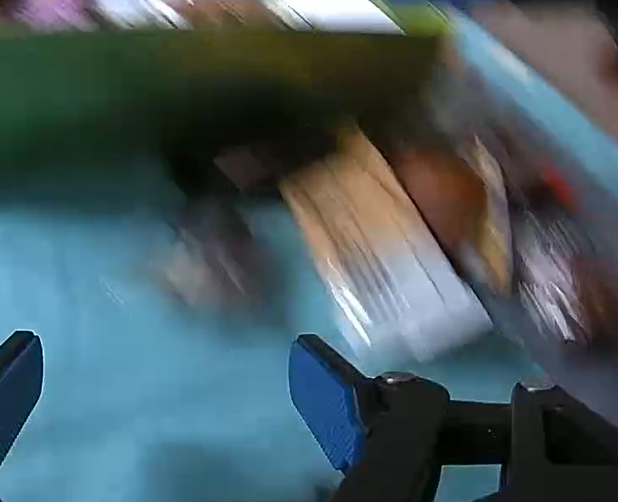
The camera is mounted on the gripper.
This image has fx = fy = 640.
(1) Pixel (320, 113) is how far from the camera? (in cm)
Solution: 29.7 centimetres
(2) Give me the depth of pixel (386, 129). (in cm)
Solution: 32.8 centimetres
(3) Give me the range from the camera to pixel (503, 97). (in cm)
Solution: 42.6 centimetres
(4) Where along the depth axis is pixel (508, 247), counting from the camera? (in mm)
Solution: 269 millimetres
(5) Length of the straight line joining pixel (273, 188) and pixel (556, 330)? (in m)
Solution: 0.143 metres
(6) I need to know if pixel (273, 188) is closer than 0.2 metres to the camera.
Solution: no
